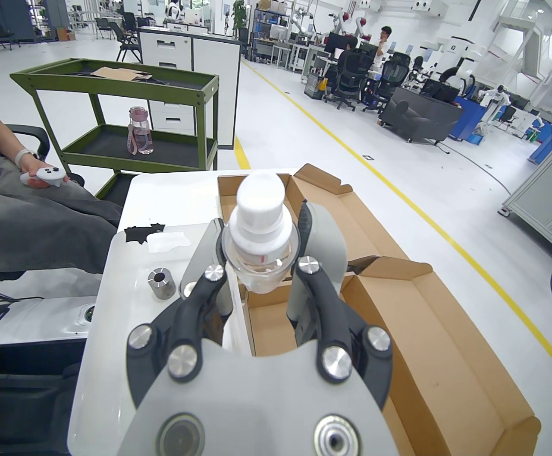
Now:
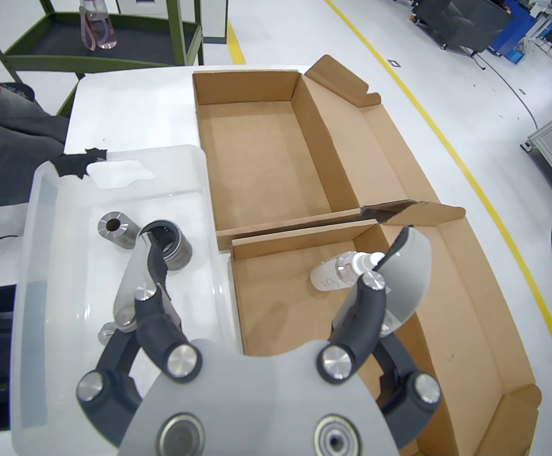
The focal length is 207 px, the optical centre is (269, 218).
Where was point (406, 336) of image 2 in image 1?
[393, 368]
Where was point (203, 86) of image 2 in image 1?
[223, 184]
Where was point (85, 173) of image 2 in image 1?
[145, 240]
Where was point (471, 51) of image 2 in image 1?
[434, 140]
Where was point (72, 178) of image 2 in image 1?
[134, 243]
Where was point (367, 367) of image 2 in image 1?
hidden
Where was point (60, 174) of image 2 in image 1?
[127, 240]
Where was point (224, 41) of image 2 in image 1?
[232, 148]
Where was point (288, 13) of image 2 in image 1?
[281, 127]
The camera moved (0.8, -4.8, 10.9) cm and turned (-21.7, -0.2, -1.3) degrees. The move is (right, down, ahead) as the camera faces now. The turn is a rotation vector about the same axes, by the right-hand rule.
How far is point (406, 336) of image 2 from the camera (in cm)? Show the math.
Match in image 1: (393, 368)
Lens distortion: too large to triangulate
Estimated depth ~ 26.3 cm
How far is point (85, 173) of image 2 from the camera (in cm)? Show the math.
Match in image 1: (145, 240)
Lens distortion: too large to triangulate
Estimated depth ~ 25.5 cm
